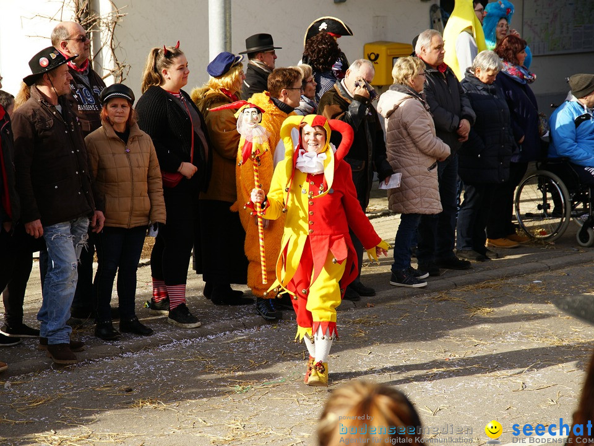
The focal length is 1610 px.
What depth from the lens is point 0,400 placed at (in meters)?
10.2

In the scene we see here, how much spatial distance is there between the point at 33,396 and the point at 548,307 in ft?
18.6

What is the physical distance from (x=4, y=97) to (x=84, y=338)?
2148 millimetres

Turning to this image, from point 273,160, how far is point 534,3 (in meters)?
19.0

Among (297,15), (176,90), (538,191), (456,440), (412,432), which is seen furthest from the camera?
(297,15)

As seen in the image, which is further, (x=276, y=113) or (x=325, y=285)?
(x=276, y=113)

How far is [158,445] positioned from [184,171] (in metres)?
4.34

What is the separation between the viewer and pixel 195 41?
20920mm

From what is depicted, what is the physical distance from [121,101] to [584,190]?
7776 millimetres

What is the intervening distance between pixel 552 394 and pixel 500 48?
8.79 meters

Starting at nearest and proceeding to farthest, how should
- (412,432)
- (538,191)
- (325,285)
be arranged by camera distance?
(412,432)
(325,285)
(538,191)

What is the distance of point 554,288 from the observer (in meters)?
15.6

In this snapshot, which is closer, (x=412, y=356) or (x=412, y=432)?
(x=412, y=432)

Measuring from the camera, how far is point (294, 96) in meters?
13.5

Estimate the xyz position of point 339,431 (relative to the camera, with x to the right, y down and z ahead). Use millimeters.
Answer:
(111, 544, 4203)

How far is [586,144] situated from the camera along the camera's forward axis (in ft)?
59.8

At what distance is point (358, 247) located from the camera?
1496cm

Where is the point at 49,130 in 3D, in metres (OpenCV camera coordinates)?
(-1.71, -0.64, 11.15)

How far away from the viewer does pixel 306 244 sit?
11133mm

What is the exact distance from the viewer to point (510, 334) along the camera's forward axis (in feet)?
42.5

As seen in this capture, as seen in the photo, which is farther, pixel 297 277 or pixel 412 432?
pixel 297 277

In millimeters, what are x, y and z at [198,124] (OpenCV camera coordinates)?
(-826, -826, 13452)

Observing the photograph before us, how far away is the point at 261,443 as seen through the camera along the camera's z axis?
900cm
